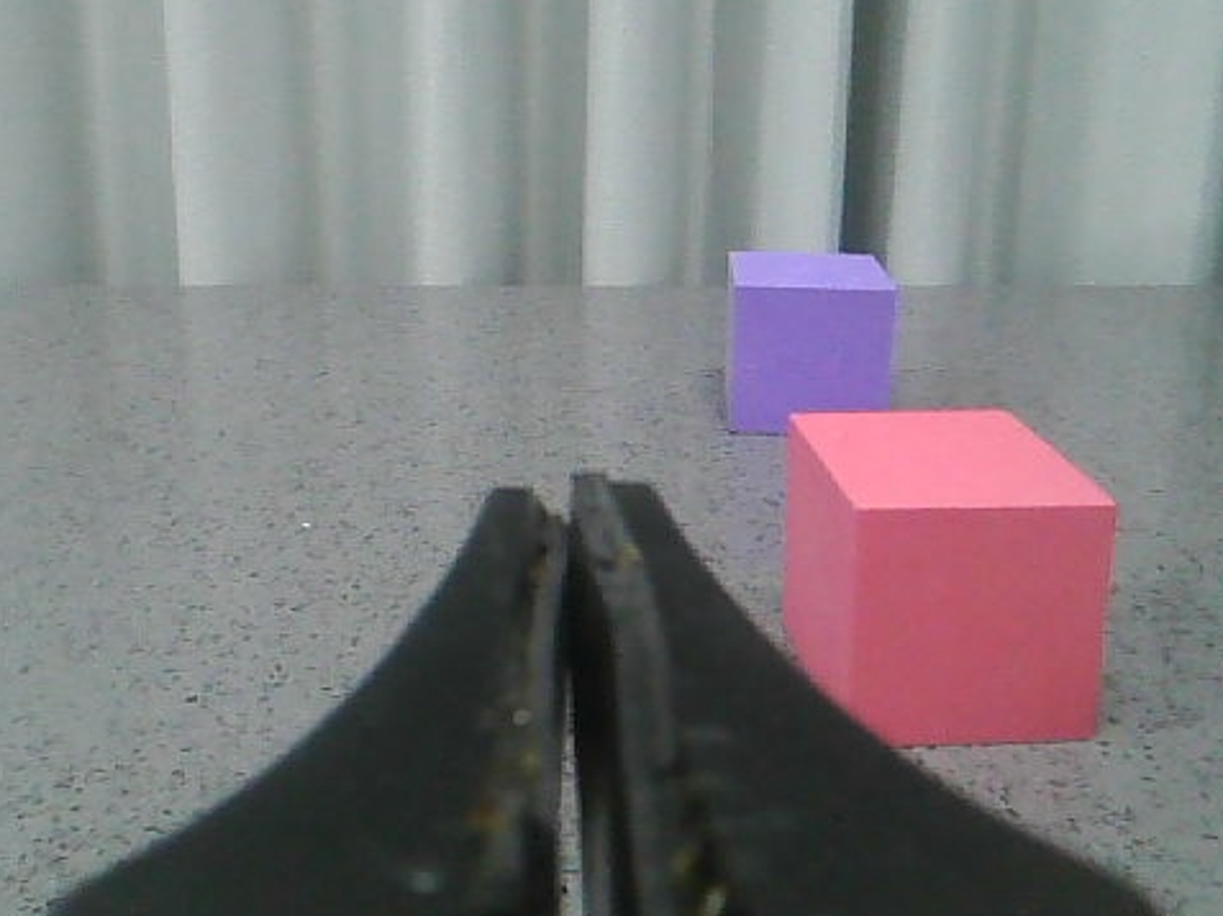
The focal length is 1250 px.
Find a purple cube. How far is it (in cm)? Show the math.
Position in the image: (814, 314)
Edge pixels: (729, 342), (890, 342)
Span in the image = 890 − 729 = 161 px
Actual span ≈ 6.1 cm
Distance = focal length × actual span ÷ span in the image = 1250 × 6.1 ÷ 161 = 47.4 cm
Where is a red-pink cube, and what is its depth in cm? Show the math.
Position in the image: (947, 542)
Edge pixels: (949, 411), (949, 742)
Span in the image = 742 − 411 = 331 px
Actual span ≈ 8.2 cm
Distance = focal length × actual span ÷ span in the image = 1250 × 8.2 ÷ 331 = 31.0 cm
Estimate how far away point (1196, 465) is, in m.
0.461
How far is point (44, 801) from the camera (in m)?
0.278
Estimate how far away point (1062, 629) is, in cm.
29.2
